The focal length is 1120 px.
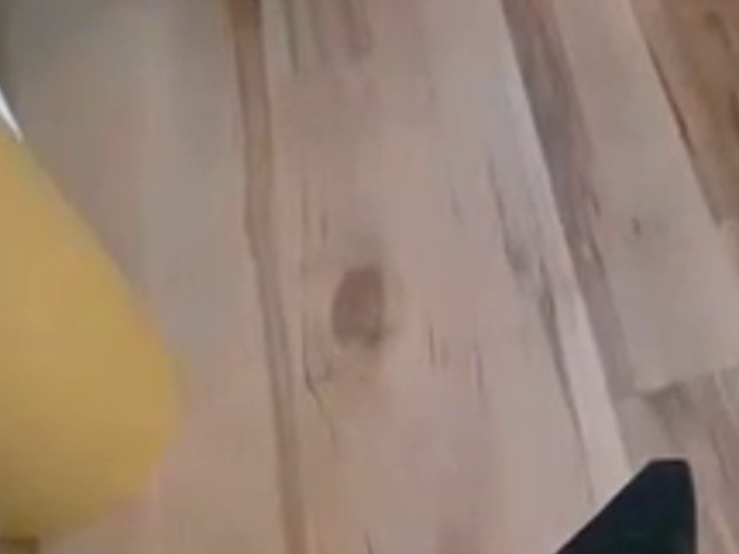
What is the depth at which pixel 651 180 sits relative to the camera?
340 millimetres

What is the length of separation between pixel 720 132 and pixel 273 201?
148 mm

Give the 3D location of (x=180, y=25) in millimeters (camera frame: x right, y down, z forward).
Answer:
(-67, -95, 459)

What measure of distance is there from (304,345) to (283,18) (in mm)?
149

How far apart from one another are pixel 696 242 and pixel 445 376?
0.274 feet

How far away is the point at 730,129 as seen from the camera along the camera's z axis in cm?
34.0

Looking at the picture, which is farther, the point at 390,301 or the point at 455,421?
the point at 390,301

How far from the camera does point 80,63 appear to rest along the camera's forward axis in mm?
463

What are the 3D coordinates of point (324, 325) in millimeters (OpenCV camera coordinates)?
(-11, 15, 352)

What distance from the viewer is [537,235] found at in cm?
34.3

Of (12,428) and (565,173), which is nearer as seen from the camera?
(12,428)

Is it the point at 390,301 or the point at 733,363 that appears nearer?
the point at 733,363

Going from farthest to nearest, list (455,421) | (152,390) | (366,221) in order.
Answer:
1. (366,221)
2. (152,390)
3. (455,421)

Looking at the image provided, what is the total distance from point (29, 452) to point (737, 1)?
25.8 cm

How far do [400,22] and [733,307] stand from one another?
0.178 m

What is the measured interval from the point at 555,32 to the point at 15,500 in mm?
222

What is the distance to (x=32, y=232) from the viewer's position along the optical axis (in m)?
0.289

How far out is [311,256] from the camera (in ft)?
1.210

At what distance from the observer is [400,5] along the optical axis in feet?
1.399

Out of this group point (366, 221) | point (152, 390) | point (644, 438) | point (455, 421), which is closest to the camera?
point (644, 438)

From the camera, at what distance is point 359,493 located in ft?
1.027

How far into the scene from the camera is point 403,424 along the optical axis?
32.1cm

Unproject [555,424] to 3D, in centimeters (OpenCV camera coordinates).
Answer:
(5.1, 4.1, 30.3)
